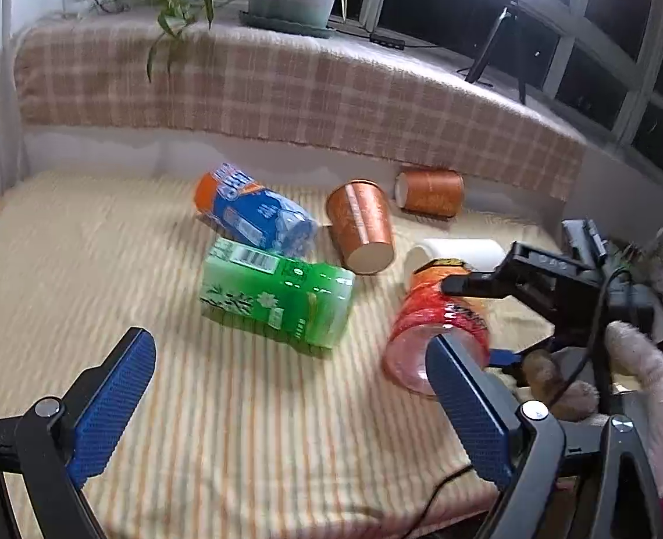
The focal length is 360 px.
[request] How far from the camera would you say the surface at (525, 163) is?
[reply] 21.3 in
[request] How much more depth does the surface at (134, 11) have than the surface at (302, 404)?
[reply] 5.3 in
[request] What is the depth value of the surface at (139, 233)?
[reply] 13.4 in
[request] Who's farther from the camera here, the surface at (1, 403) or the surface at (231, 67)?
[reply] the surface at (231, 67)
